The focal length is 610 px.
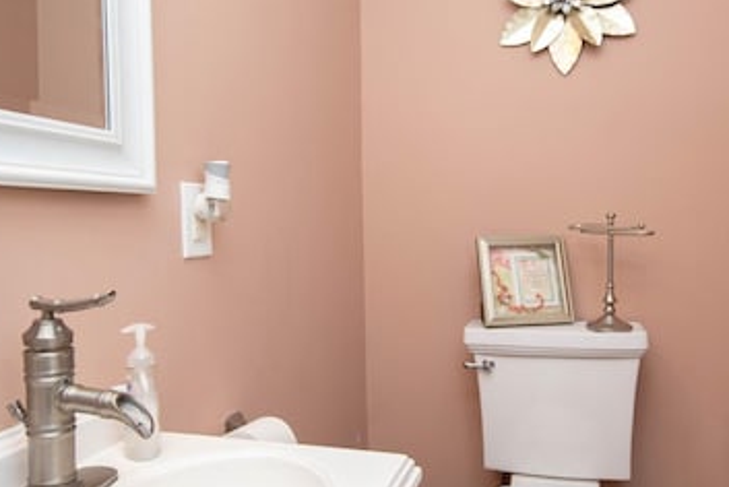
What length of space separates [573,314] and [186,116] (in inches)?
44.7

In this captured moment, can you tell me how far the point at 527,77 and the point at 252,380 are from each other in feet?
3.75

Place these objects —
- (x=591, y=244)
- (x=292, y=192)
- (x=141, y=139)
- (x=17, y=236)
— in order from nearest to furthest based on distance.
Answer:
(x=17, y=236) → (x=141, y=139) → (x=292, y=192) → (x=591, y=244)

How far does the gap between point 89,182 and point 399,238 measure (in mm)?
1153

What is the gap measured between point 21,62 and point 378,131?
1.22m

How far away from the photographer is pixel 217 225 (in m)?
1.15

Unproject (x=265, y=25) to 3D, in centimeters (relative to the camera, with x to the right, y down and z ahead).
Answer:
(-21, -46, 132)

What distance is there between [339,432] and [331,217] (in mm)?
601

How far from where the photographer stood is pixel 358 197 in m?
1.87

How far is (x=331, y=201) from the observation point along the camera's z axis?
5.45 ft

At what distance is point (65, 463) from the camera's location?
2.29 feet

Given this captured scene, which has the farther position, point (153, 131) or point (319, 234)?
point (319, 234)

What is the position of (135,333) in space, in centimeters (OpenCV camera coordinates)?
(-32, 13, 87)

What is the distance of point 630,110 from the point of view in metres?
1.67

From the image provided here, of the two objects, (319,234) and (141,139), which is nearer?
(141,139)

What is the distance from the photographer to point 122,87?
0.91m

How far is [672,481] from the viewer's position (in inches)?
65.6

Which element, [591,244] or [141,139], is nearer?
[141,139]

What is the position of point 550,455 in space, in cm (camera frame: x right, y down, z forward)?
(49, 55, 154)

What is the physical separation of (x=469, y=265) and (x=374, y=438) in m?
0.64

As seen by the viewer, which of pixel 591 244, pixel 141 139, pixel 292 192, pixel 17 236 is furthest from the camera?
pixel 591 244

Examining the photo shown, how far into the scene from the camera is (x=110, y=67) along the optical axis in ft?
2.92

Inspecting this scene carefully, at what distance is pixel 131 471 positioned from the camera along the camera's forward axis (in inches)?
30.7
